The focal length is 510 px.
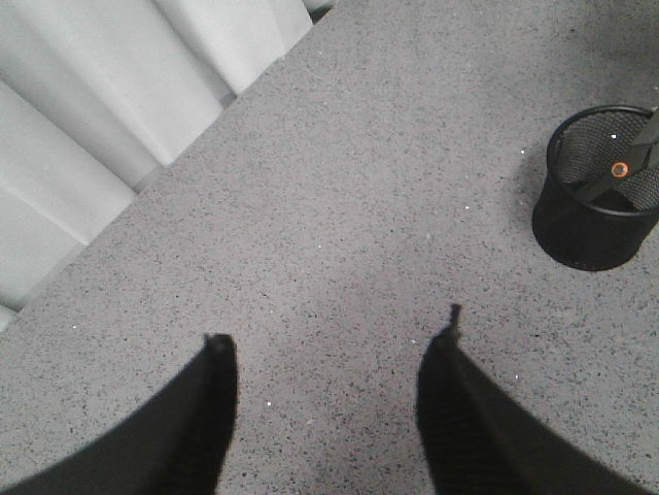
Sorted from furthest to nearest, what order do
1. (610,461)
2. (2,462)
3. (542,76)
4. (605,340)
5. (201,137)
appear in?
1. (201,137)
2. (542,76)
3. (2,462)
4. (605,340)
5. (610,461)

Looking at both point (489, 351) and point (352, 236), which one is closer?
point (489, 351)

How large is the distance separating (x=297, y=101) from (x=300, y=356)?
271 millimetres

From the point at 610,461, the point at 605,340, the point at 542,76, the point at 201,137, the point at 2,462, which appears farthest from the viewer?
the point at 201,137

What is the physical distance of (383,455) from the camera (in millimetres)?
366

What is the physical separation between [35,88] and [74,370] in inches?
9.37

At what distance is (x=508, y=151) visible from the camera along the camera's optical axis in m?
0.46

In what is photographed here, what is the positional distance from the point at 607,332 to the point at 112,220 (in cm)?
45.0

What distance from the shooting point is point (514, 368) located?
1.235 ft

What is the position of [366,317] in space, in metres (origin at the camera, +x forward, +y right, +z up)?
(0.416, 0.029, -0.074)

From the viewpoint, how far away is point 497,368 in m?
0.38

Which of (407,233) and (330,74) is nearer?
(407,233)

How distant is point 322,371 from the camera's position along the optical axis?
0.40 metres

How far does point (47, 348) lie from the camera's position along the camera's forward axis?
45.7 centimetres

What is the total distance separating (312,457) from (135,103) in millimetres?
336

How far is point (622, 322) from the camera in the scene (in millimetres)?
377

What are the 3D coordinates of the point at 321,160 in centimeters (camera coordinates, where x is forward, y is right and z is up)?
(50.0, -0.8, 6.6)

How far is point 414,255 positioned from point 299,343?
122mm

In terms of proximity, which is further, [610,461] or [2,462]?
[2,462]

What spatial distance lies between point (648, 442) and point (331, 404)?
0.22 meters

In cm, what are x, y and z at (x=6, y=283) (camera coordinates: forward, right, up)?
(48.9, -30.9, -5.3)

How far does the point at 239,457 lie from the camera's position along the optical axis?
1.261ft

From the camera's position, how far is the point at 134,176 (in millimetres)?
532
